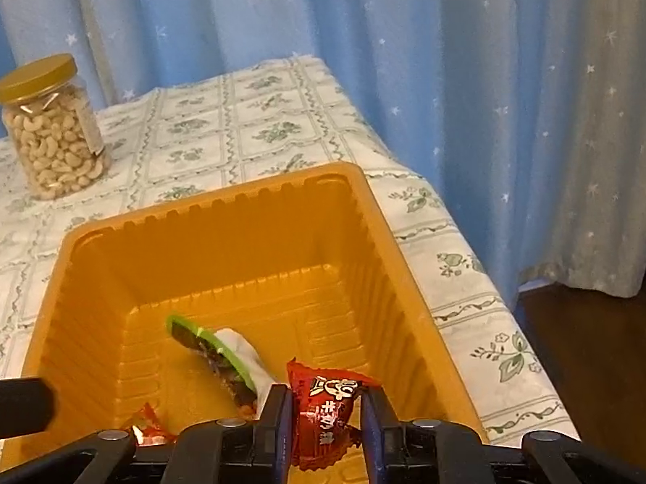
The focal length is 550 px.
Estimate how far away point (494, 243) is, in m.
1.07
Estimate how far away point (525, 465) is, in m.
0.08
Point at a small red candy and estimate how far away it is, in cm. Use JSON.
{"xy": [328, 414], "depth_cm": 13.5}
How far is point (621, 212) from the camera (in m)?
1.17
